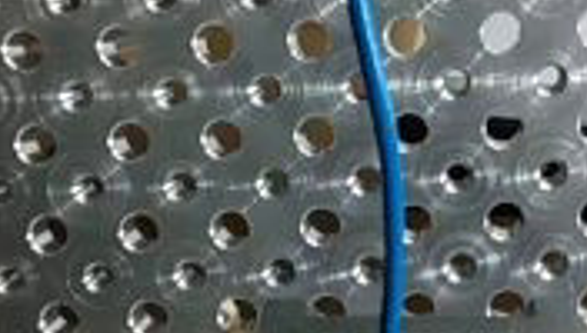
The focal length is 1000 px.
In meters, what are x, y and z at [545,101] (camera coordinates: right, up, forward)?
(0.053, 0.014, 0.207)

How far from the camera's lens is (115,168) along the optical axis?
0.223 m

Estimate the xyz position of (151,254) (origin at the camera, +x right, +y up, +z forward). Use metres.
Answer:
(-0.031, -0.020, 0.225)

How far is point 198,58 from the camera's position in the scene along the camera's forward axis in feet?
0.710

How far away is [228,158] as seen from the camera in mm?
219

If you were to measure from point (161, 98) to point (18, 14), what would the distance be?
1.32 inches

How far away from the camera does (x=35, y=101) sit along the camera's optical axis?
0.223m

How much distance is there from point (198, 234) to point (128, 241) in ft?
0.053

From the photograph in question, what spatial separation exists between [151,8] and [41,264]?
2.44 inches

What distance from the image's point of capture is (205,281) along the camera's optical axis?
0.738 feet

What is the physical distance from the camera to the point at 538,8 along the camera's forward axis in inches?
8.04

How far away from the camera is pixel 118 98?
0.220m

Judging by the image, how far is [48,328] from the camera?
23.2 cm

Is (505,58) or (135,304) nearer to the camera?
(505,58)

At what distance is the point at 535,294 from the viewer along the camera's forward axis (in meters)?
0.215

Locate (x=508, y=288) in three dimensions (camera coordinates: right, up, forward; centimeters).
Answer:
(4.7, -2.7, 21.5)

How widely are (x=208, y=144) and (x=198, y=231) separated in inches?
0.76
